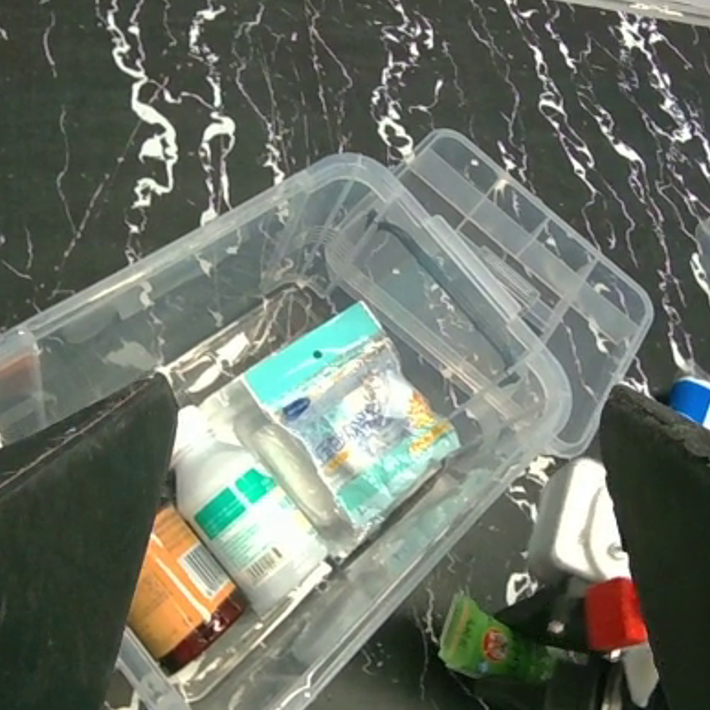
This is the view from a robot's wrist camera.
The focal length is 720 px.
Query: On which side of the gripper does the orange-brown bottle at (188,602) appear in the picture, right or left?
Result: left
Query: From the camera's view, compared with the orange-brown bottle at (188,602), is the teal packet right or left?
Result: right
Query: Vertically in the image, from the orange-brown bottle at (188,602) to the teal packet: up or down?
Result: up
Query: Is it true that advancing the gripper 10 cm would make its fingertips undershoot the white bottle at (255,532)?
Result: no
Query: Ignoring horizontal offset, is the teal packet down or up from the white bottle at (255,532) in the frame?
Result: up
Query: For lining up with the white bottle at (255,532), which lateral direction is correct for the gripper?
Result: left
